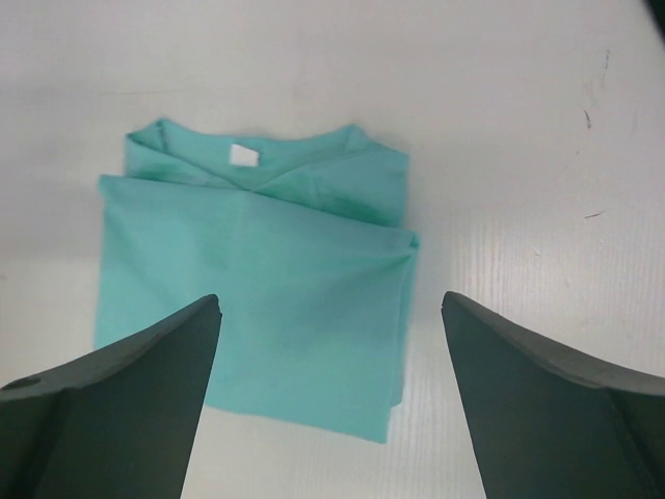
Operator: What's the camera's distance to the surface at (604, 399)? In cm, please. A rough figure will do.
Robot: Its depth is about 6 cm.
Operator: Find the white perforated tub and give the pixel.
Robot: This photo doesn't show any white perforated tub.
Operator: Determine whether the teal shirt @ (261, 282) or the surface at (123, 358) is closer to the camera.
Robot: The surface at (123, 358), it seems.
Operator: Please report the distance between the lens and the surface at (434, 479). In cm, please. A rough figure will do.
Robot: 32 cm, roughly.
